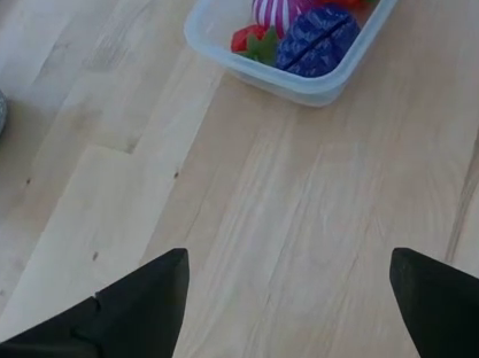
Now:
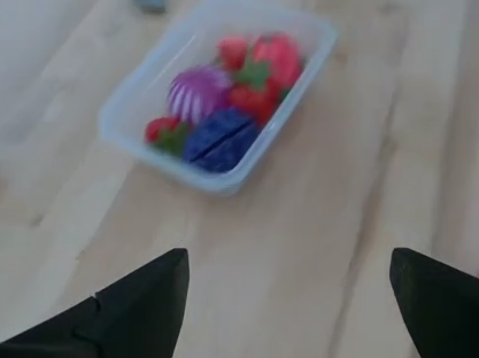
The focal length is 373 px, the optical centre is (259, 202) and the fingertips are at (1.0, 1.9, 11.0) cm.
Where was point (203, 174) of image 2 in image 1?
[298, 81]
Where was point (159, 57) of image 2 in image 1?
out of view
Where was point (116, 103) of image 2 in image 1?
[202, 10]
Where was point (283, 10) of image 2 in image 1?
out of view
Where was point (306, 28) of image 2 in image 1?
out of view
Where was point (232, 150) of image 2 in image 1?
[329, 52]
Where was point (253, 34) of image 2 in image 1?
out of view
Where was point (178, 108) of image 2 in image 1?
[265, 13]
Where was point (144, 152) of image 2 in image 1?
[232, 61]
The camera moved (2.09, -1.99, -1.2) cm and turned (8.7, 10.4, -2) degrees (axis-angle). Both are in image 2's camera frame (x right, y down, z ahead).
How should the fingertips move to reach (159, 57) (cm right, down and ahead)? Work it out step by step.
In image 1: out of view, so can't triangulate
Depth ≈ 28.5 cm
Right of the camera = (x - centre x) * depth / focal length = (159 - 259) * 28.5 / 373 = -7.6 cm
Down from the camera = (y - centre y) * depth / focal length = (57 - 202) * 28.5 / 373 = -11.1 cm
From the fingertips = (right, down, depth) - fingertips = (-7.6, -11.1, 28.5) - (1.0, 1.9, 11.0) = (-8.6, -13.0, 17.5) cm
Between the fingers? no
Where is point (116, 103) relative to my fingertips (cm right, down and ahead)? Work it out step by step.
In image 1: (202, 10)
Lens distortion: small
With the camera's turn undone = (202, 10) rotated by (-8.7, -10.4, 2) degrees = (142, 68)
Shift in y = 68 - 103 = -35 px
Pixels from centre = 68 - 202 = -134 px
Depth = (focal length * move down - pixels from centre * move ahead) / shift = (373 * (-1.99) - (-134) * (-1.2)) / (-35) = (-742.27 - 160.8) / (-35) = -903.07 / (-35) = 25.8 cm
Right of the camera = (x - centre x) * depth / focal length = (116 - 259) * 25.8 / 373 = -9.9 cm
Down from the camera = (y - centre y) * depth / focal length = (103 - 202) * 25.8 / 373 = -6.8 cm
From the fingertips = (right, down, depth) - fingertips = (-9.9, -6.8, 25.8) - (1.0, 1.9, 11.0) = (-10.9, -8.7, 14.8) cm
Between the fingers? no
